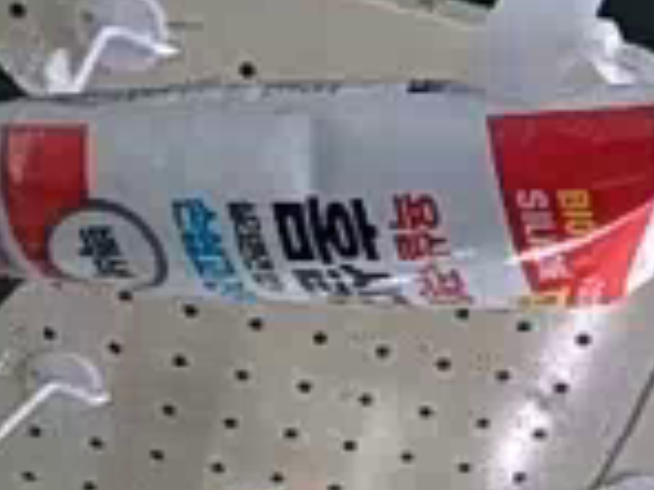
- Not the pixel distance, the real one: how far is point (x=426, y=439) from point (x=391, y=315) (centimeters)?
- 7.4 centimeters
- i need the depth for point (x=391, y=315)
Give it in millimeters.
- 427 millimeters
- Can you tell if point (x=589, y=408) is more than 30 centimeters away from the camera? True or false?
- true
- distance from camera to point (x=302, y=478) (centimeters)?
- 47.9 centimeters
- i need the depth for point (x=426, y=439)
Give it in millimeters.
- 464 millimeters
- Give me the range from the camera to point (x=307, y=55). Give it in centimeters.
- 36.7 centimeters
